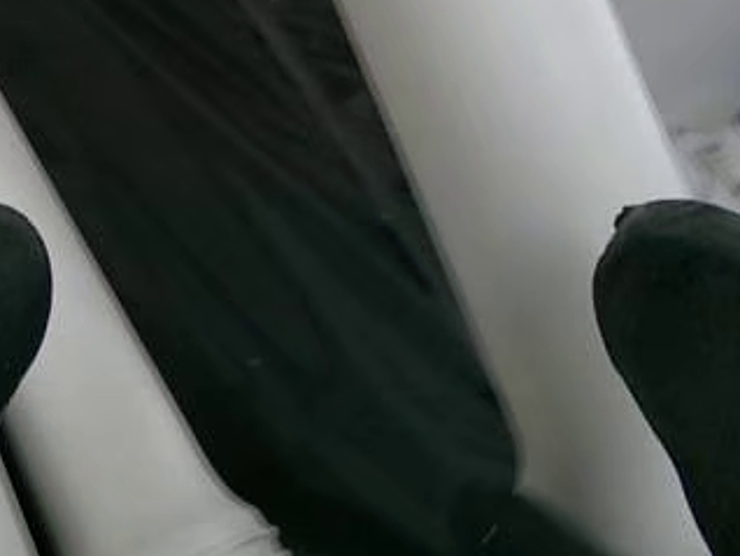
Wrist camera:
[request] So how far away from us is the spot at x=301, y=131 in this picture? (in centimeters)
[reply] It's roughly 39.0 cm from the lens.
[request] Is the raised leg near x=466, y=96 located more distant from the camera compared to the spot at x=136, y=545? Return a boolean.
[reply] False
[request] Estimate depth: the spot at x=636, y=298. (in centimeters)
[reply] The camera is 9.5 cm from the spot at x=636, y=298.
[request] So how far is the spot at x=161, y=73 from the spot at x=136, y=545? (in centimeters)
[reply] Roughly 22.6 cm.
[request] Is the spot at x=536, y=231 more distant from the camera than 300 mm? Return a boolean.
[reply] False
